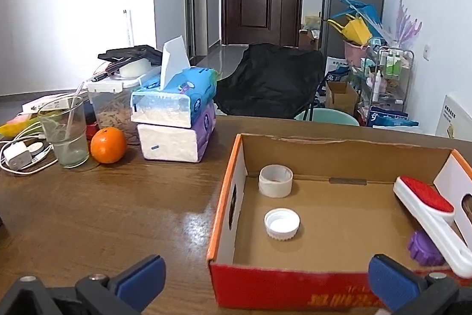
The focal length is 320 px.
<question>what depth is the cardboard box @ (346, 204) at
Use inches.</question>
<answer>17 inches</answer>
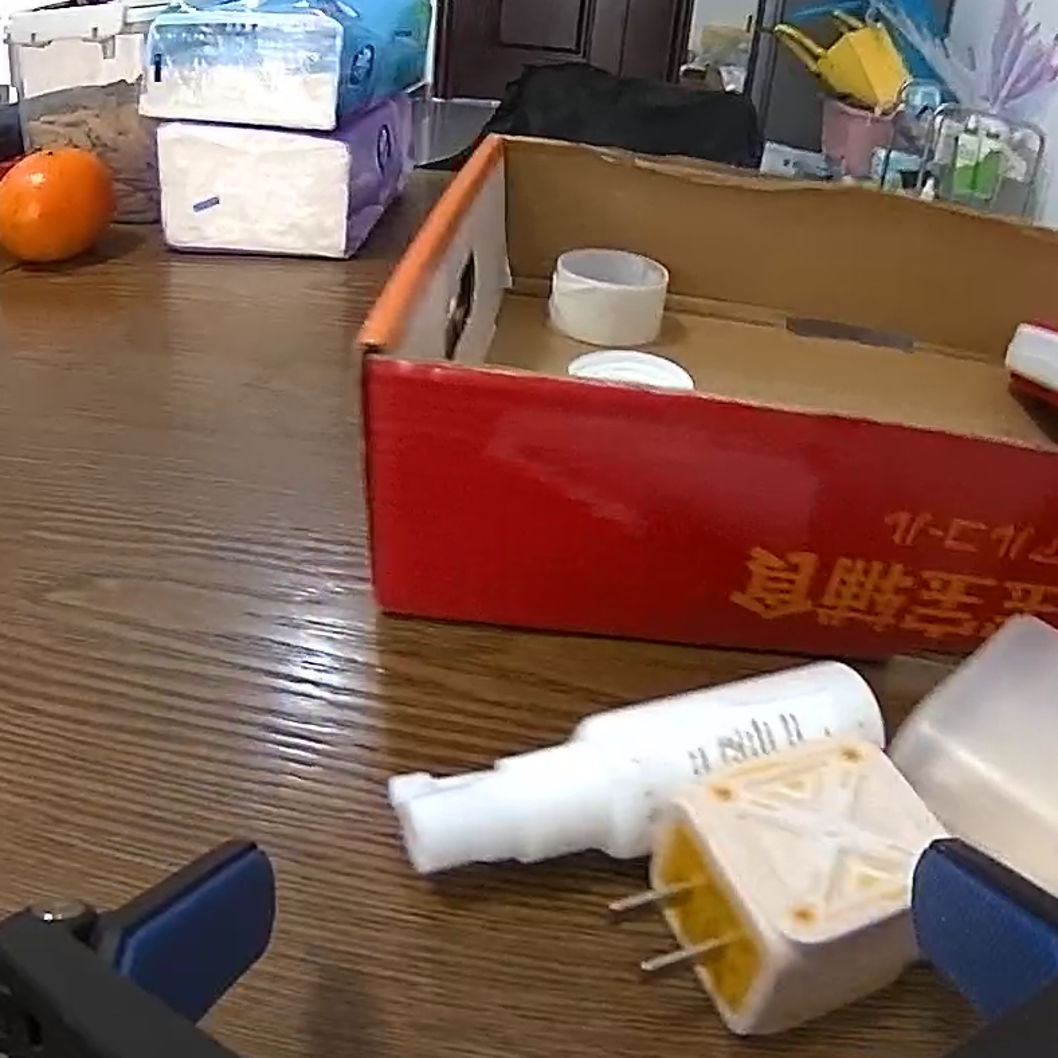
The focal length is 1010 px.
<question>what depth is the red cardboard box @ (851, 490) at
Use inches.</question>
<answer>8 inches</answer>
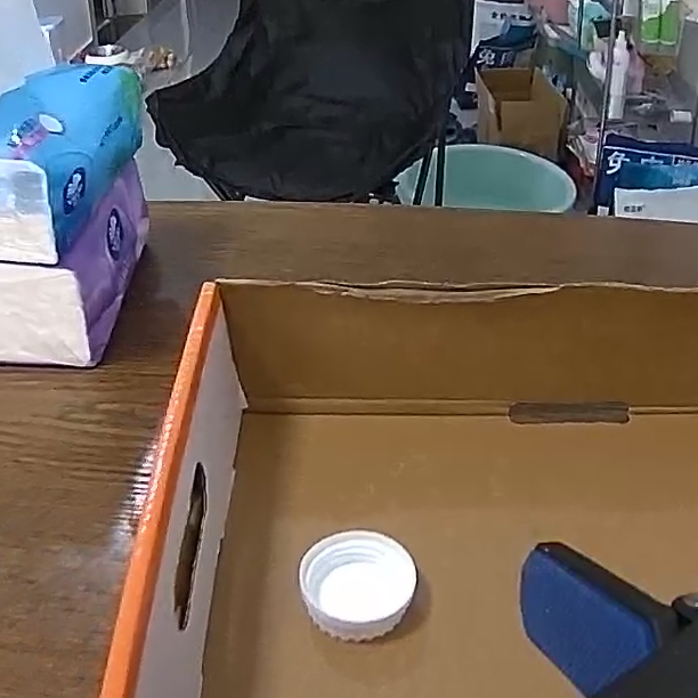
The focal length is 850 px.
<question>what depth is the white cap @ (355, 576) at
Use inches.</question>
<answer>12 inches</answer>
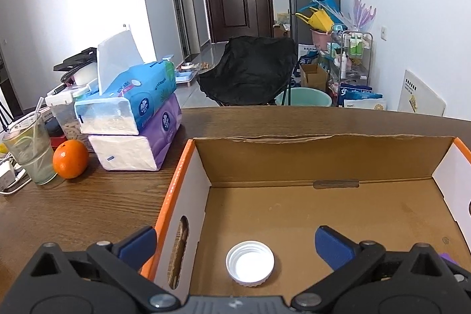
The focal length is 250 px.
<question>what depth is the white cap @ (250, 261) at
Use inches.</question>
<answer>8 inches</answer>
